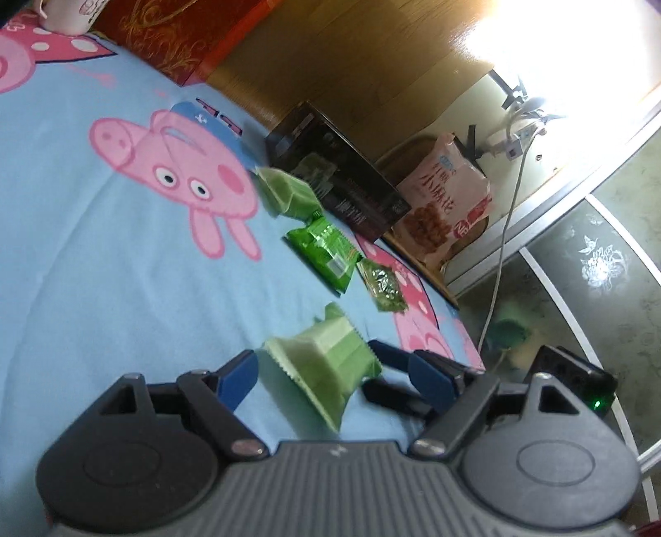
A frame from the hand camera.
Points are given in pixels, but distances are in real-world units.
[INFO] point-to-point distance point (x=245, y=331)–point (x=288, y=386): 3.8cm
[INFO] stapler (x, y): No stapler visible
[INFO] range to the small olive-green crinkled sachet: 34.9cm
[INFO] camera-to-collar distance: Collar not found
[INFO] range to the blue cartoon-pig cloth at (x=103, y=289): 10.5cm
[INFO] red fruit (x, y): Red fruit not found
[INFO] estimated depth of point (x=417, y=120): 50.0cm
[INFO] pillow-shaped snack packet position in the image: (x=326, y=364)
